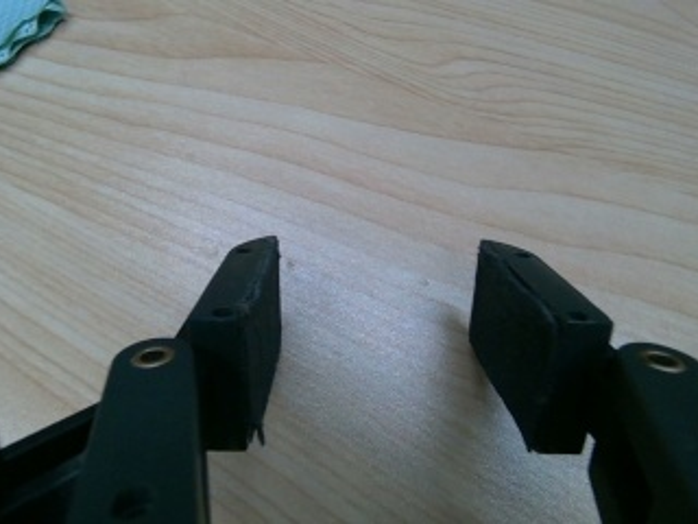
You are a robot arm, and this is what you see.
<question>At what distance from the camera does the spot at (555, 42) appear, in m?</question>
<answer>Estimated at 0.168 m.</answer>
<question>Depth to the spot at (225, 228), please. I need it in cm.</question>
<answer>12.2 cm or so.</answer>
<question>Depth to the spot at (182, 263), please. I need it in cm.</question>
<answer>Roughly 11.6 cm from the viewpoint.</answer>
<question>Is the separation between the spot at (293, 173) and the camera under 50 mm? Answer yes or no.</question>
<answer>no</answer>
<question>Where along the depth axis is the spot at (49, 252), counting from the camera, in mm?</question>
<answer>It's 116 mm away.</answer>
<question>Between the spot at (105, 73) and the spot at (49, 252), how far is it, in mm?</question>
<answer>Roughly 67 mm.</answer>
